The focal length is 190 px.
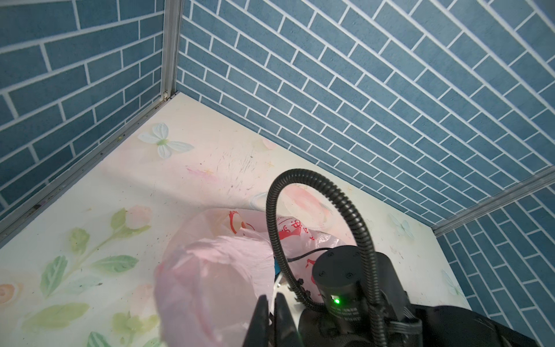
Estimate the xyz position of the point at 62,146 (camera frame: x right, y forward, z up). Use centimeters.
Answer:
(-38.2, 35.6, 7.6)

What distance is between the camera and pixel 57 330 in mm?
236

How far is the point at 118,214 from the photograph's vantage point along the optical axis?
0.339 m

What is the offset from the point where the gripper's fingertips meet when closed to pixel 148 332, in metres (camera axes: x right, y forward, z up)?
(-0.170, 0.177, -0.134)

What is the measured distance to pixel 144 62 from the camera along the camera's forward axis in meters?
0.490

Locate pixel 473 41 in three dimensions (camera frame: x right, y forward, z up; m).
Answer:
(0.480, 0.460, 0.328)

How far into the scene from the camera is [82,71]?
338mm

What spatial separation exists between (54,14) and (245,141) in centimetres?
42.0

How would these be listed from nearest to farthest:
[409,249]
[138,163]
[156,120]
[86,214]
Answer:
1. [86,214]
2. [138,163]
3. [156,120]
4. [409,249]

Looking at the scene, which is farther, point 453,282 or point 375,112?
point 453,282

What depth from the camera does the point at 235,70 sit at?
580mm

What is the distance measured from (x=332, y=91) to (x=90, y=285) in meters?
0.666

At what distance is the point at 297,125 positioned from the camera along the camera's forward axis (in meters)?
0.667

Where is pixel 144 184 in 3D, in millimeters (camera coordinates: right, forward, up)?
(-252, 391, 10)

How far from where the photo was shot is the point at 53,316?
24.1 centimetres

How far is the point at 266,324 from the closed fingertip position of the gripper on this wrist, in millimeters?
21

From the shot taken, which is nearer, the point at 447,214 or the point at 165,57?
the point at 165,57

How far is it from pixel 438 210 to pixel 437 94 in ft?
1.701

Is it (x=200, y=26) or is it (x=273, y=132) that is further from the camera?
(x=273, y=132)

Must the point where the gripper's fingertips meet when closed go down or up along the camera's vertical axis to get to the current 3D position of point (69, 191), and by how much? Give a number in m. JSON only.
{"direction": "up", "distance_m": 0.049}

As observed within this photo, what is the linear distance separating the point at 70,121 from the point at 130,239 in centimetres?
23.5

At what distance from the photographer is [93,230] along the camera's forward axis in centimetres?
31.0

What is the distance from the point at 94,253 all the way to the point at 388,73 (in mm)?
740

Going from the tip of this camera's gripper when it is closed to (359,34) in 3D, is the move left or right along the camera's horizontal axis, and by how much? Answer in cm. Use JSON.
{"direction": "right", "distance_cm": 22.2}

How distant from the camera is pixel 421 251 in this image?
0.716 meters

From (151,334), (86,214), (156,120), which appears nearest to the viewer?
(151,334)

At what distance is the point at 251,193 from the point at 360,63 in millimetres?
440
